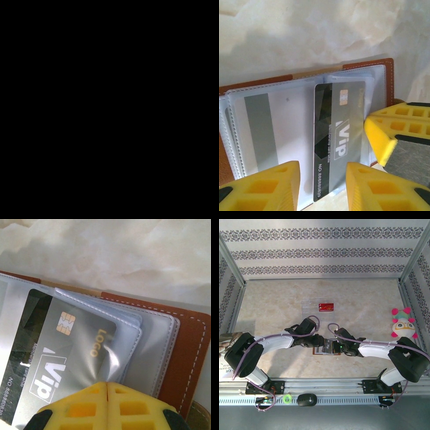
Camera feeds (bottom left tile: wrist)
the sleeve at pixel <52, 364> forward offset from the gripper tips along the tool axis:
1.0 centimeters.
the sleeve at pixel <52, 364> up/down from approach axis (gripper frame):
1.1 centimeters up.
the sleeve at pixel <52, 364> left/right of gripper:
Left.
